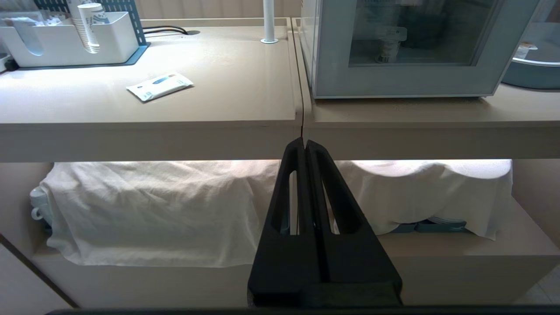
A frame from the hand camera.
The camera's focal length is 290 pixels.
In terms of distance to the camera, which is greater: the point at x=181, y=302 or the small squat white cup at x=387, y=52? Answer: Of the point at x=181, y=302 and the small squat white cup at x=387, y=52, the more remote from the camera is the point at x=181, y=302.
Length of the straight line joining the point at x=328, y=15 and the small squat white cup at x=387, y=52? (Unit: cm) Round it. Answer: A straight line from the point at x=328, y=15 to the small squat white cup at x=387, y=52 would be 13 cm long.
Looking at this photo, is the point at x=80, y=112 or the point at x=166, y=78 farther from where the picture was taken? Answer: When the point at x=80, y=112 and the point at x=166, y=78 are compared by camera distance, the farther is the point at x=166, y=78.
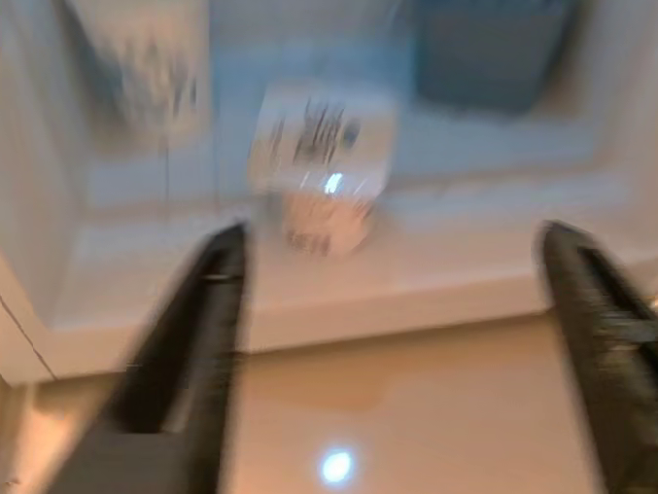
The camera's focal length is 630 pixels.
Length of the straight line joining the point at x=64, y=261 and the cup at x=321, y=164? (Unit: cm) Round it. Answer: A straight line from the point at x=64, y=261 to the cup at x=321, y=164 would be 13 cm long.
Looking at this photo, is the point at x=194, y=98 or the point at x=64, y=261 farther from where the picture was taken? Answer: When the point at x=194, y=98 and the point at x=64, y=261 are compared by camera distance, the farther is the point at x=194, y=98.
